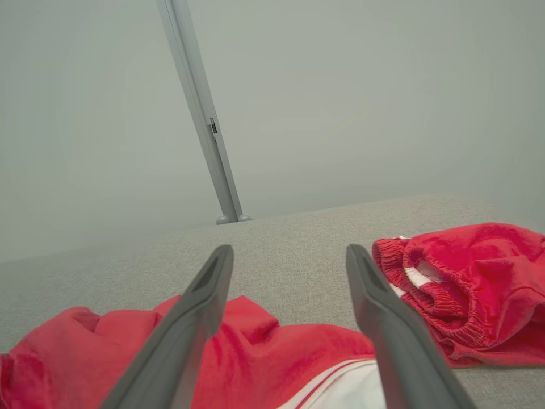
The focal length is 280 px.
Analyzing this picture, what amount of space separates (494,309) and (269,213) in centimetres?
62.3

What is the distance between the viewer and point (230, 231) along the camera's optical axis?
17.43 inches

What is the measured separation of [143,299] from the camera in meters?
0.313

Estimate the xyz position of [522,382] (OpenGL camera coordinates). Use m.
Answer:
(0.168, -0.118, -0.165)

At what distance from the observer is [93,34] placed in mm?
642

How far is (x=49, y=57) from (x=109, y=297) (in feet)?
2.101

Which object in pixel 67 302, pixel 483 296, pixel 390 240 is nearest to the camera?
pixel 483 296

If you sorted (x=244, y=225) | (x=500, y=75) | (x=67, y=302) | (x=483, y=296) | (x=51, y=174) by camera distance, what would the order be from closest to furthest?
(x=483, y=296) → (x=67, y=302) → (x=244, y=225) → (x=500, y=75) → (x=51, y=174)

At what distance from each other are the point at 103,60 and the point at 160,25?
15.8 cm

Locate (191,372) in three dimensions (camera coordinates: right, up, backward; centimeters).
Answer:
(-2.0, -4.1, -6.6)

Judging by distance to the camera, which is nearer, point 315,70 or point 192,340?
point 192,340

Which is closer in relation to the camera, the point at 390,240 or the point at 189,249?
the point at 390,240

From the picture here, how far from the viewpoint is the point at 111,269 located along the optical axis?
39.4cm

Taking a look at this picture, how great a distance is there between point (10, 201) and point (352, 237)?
0.992 meters

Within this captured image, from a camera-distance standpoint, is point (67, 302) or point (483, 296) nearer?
point (483, 296)

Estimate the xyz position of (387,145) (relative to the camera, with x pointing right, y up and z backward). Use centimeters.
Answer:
(27.7, 14.3, -68.1)

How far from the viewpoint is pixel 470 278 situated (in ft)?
0.717

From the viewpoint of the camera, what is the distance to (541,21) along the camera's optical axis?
1.793 feet

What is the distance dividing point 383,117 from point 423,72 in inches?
4.70

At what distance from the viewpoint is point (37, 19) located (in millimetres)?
635

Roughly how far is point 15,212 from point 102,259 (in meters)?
0.653

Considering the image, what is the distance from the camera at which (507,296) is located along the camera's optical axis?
17.3 cm

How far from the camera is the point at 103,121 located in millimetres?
721
